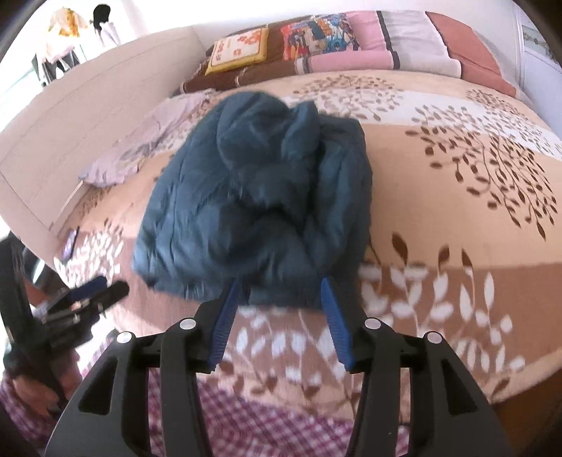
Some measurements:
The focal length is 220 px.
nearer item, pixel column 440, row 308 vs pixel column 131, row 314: Pixel column 440, row 308.
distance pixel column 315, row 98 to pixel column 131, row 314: 0.678m.
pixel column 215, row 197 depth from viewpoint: 0.177m.
